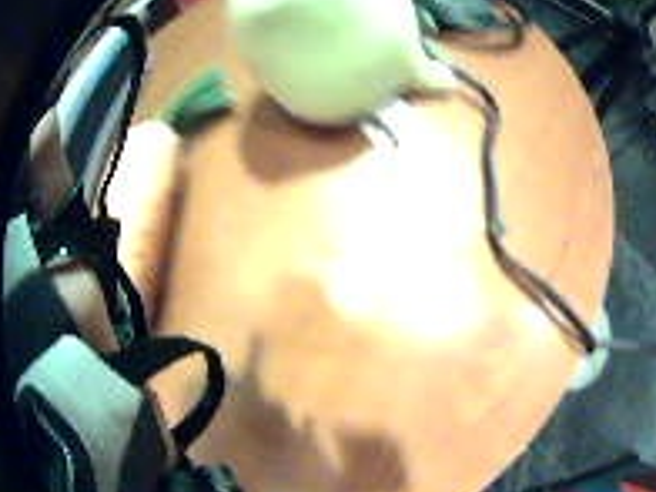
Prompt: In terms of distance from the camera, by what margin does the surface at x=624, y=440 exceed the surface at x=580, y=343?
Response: 0.594 m

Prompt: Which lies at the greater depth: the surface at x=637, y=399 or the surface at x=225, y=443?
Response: the surface at x=637, y=399

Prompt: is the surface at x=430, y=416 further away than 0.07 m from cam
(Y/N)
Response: Y

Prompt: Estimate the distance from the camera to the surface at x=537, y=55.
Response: 0.201 m

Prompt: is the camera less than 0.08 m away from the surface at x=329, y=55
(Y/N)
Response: N

